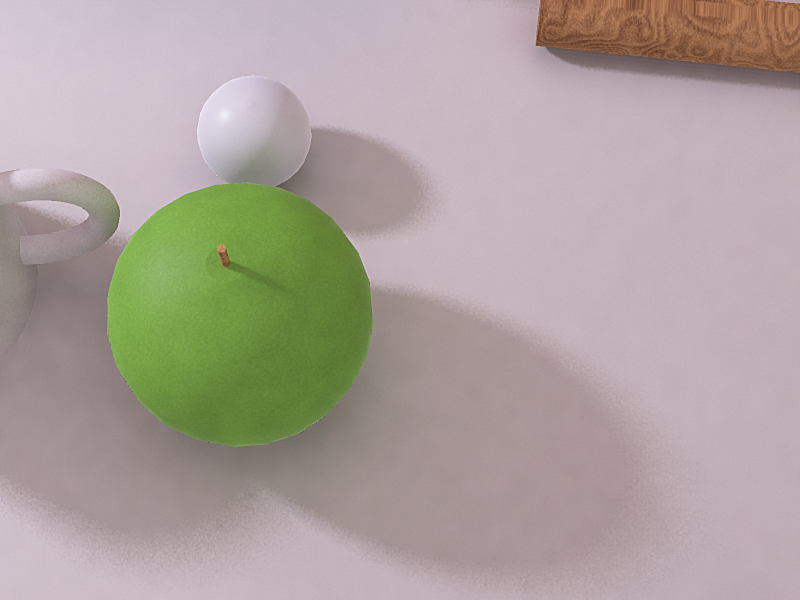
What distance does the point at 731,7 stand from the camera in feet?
1.578

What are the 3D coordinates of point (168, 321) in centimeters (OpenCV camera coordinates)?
(-6.7, 0.6, 38.4)

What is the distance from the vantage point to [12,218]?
444mm

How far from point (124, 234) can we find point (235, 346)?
11.2 cm

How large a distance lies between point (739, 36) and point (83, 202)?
239mm

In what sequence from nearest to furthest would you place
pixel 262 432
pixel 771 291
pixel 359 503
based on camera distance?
pixel 262 432 → pixel 359 503 → pixel 771 291

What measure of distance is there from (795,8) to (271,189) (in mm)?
208

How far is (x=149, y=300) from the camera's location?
1.273ft

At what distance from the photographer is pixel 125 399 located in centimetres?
45.1

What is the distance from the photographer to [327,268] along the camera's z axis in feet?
1.298

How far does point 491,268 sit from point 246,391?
0.389ft

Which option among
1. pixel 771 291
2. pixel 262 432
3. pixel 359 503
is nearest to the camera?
pixel 262 432

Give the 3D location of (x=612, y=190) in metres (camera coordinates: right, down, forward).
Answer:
(0.077, -0.039, 0.481)

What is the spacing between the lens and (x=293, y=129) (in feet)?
1.492

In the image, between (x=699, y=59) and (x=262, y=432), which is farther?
(x=699, y=59)

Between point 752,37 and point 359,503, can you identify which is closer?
point 359,503

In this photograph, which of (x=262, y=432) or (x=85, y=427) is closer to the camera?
(x=262, y=432)

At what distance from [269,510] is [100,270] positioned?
0.350ft

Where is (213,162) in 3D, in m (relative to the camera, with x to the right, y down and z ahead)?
(-0.064, -0.047, 0.458)

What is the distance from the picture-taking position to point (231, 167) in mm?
455

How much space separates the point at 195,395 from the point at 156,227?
0.172 ft

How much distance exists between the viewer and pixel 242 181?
0.460 metres

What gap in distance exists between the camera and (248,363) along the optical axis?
15.08 inches
